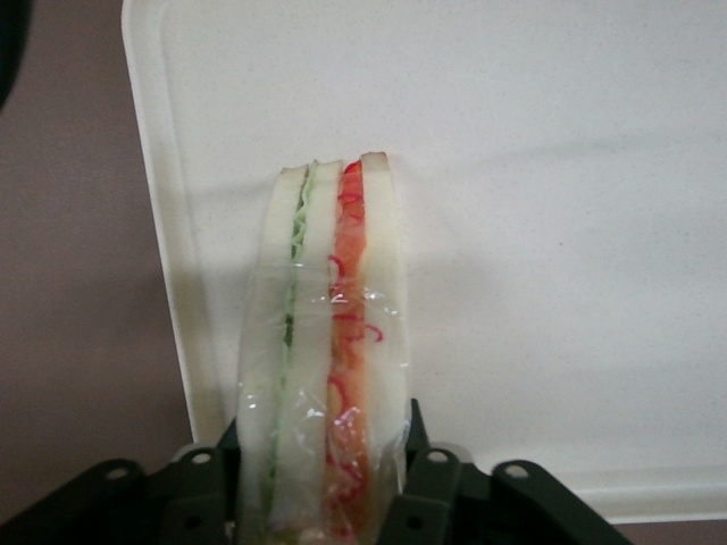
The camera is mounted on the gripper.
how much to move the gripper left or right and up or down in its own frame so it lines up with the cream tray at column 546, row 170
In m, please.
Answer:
right 0.090, up 0.093
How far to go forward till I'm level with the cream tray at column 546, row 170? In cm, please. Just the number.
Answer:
4.2
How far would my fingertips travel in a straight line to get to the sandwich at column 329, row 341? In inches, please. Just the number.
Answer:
1.8
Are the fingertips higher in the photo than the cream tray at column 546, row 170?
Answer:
no
